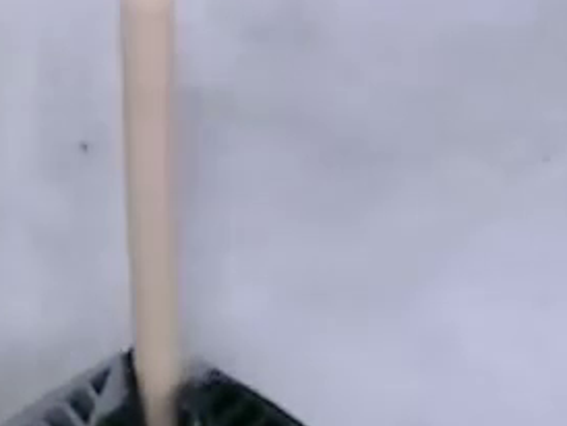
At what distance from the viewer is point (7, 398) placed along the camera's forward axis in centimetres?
13.3

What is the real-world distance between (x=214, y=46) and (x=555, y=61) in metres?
0.042

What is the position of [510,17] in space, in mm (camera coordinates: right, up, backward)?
(27, 23, -115)

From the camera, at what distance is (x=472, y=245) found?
0.417 feet

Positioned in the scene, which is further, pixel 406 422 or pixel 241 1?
pixel 406 422

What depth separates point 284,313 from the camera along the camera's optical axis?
0.129m

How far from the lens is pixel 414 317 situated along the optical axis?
0.428 ft

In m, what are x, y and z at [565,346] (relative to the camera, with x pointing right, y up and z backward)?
(0.039, -0.019, -0.135)

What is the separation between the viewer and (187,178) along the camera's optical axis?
121 millimetres

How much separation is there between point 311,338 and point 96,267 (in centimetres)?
3.1

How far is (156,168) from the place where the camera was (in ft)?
0.387

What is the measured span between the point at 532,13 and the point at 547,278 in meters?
0.036

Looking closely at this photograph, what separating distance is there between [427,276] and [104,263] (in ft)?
0.144

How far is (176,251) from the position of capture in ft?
0.408

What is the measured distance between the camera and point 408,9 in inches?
4.48
